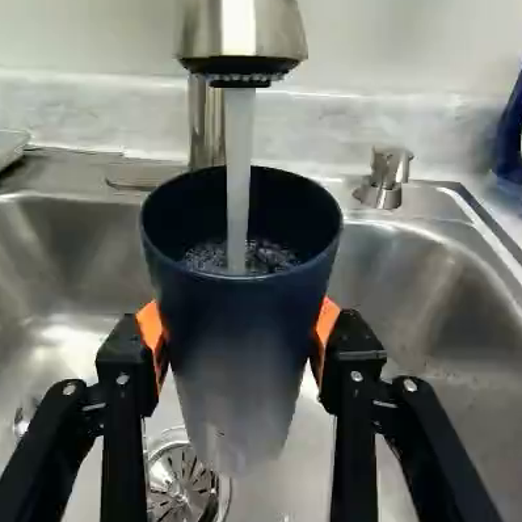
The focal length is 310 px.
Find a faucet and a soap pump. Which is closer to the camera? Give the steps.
Faucet: pixel (243, 8), depth ≈ 10.7 cm
Soap pump: pixel (384, 176), depth ≈ 33.5 cm
Comparison: 10.7 < 33.5
Closer to the camera: faucet
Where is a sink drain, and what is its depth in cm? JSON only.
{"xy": [177, 491], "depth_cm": 32.6}
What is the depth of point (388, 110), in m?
0.380
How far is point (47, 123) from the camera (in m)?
0.433
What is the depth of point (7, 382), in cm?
37.0
